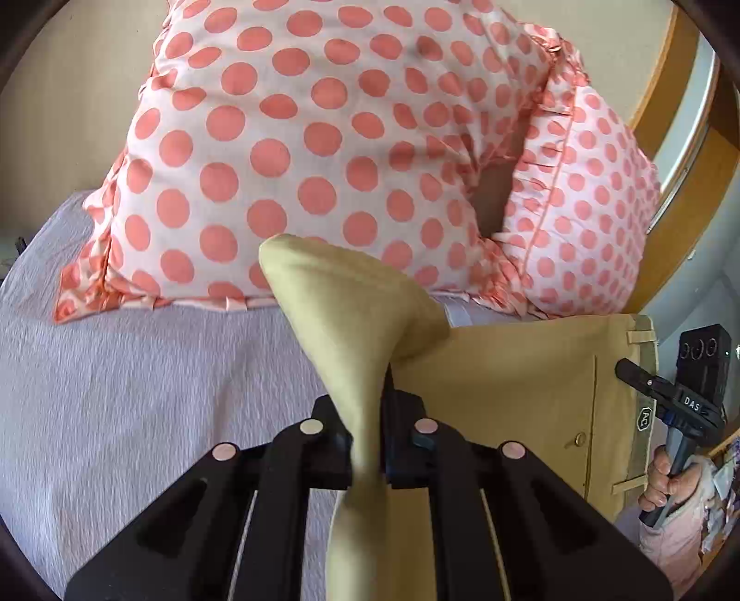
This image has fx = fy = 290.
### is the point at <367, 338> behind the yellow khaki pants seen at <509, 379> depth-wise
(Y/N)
N.

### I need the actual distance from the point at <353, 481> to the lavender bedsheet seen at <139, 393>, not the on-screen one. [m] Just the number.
0.164

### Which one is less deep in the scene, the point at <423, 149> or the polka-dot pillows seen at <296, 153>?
polka-dot pillows seen at <296, 153>

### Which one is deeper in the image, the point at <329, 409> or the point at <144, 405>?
point at <144, 405>

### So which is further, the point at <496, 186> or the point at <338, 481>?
point at <496, 186>

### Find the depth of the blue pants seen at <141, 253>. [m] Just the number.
Not in view.

